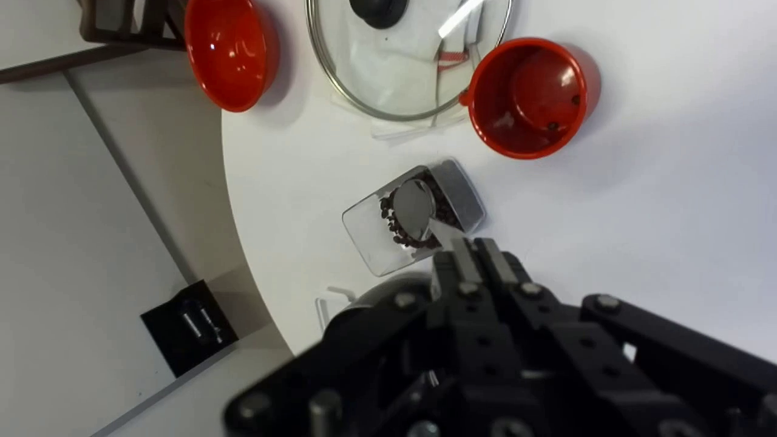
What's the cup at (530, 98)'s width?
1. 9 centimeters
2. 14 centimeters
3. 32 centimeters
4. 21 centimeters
1.
